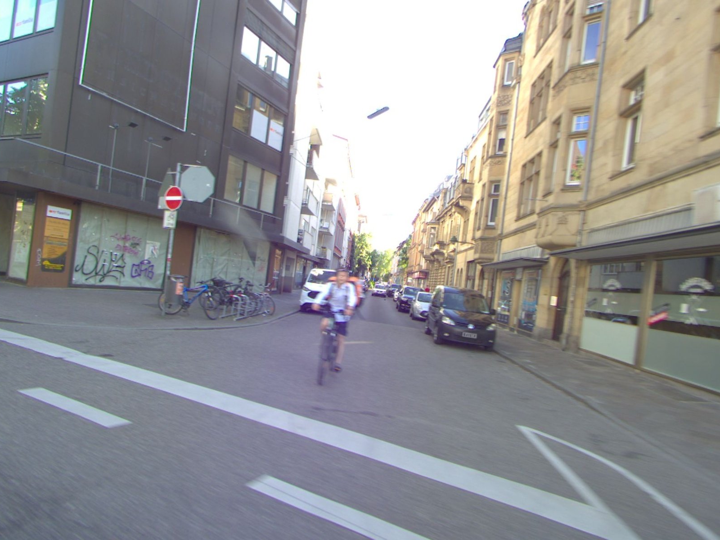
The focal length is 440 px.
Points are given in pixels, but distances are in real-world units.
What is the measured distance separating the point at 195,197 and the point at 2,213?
28.5ft

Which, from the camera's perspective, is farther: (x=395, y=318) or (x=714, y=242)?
(x=395, y=318)

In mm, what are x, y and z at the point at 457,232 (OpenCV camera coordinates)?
(8077, -2974, 37391)

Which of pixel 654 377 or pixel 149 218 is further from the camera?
pixel 149 218

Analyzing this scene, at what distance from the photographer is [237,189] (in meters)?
24.1

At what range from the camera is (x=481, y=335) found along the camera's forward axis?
505 inches

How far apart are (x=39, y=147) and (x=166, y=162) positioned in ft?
13.8

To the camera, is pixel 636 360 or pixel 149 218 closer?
pixel 636 360

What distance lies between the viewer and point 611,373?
36.2 ft

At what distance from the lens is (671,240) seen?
882cm

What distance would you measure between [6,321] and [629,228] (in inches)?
566

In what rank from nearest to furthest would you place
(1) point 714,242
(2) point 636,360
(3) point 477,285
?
(1) point 714,242, (2) point 636,360, (3) point 477,285

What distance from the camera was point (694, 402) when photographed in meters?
8.30

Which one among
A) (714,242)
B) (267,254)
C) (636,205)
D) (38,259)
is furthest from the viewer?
(267,254)

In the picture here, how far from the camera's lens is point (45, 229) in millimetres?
12952

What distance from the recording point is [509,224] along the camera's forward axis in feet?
75.6

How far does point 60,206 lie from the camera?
13.3 m

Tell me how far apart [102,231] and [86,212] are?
30.7 inches

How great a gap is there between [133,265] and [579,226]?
1540 centimetres

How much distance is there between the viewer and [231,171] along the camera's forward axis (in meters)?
23.7

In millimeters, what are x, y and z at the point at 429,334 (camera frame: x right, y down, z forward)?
(2472, 2250, 16107)

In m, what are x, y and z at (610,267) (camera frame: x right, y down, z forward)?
(8.03, -0.05, 14.62)

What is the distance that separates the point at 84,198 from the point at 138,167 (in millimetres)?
2768
